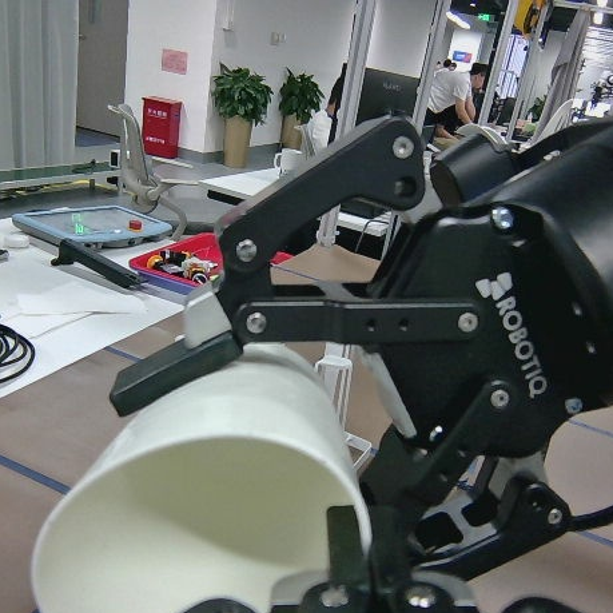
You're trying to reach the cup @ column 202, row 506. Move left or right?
Left, as far as I can tell.

